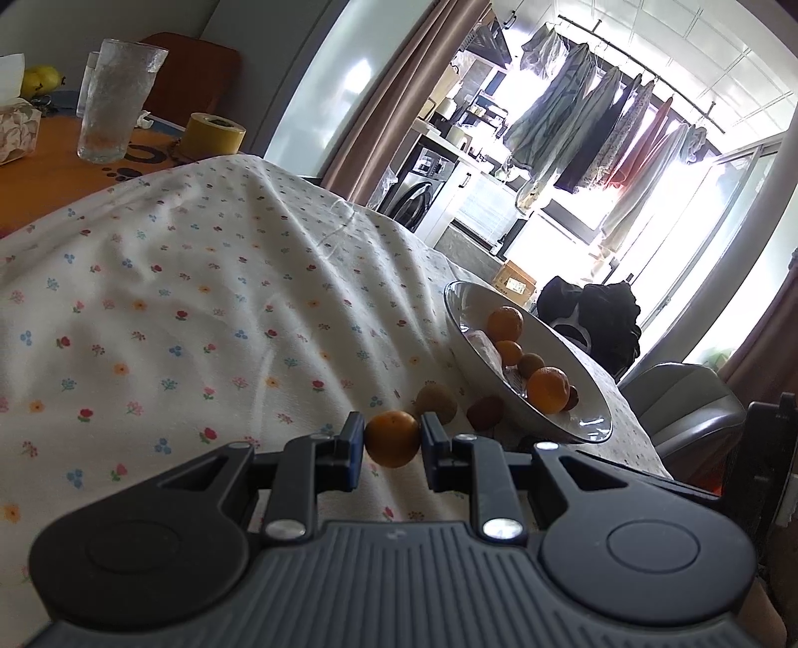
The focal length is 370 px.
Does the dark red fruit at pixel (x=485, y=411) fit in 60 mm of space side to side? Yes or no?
Yes
